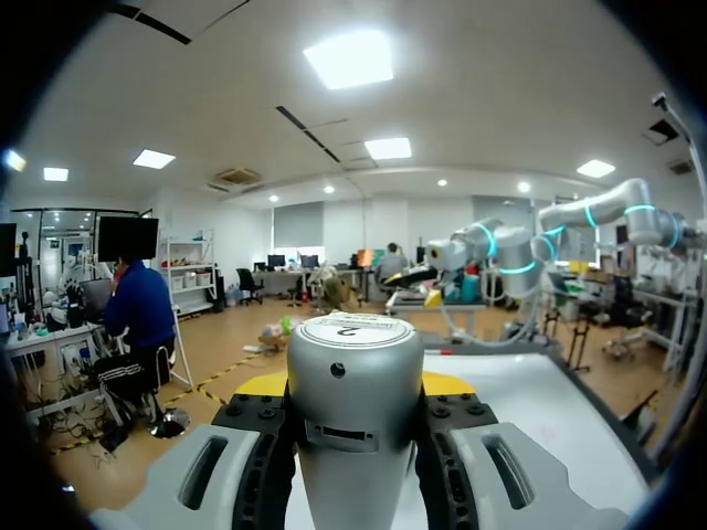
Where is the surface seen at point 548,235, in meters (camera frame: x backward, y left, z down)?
(-0.572, -0.617, -0.123)

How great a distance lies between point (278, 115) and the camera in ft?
6.549

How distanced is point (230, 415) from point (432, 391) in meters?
0.074

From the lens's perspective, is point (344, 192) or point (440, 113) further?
point (344, 192)

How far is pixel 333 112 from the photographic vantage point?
2066 mm

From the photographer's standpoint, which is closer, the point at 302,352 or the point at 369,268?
the point at 302,352

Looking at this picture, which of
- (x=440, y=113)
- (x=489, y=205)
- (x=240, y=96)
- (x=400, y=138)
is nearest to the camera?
(x=240, y=96)

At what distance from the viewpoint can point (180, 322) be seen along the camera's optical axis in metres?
3.129

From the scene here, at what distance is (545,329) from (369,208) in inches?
168.95

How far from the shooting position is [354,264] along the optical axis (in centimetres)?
528.9

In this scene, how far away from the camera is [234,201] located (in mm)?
4691

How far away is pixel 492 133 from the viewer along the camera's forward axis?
222.0 centimetres

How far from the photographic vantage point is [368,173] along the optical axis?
388.3 cm

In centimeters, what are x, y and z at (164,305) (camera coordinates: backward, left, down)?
(-101.3, 114.6, 18.8)

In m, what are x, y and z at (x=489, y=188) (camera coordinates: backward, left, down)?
(-4.124, -2.737, -1.784)

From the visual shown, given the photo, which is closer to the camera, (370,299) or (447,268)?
(447,268)

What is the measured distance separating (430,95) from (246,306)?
497.7 centimetres

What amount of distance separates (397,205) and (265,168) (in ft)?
9.552

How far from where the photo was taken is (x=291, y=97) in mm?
1716

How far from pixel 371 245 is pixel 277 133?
3295 millimetres

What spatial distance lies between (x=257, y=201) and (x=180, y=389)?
15.136 ft

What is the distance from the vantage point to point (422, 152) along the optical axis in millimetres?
3133

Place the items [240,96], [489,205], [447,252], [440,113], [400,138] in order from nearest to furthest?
[447,252] → [240,96] → [440,113] → [400,138] → [489,205]
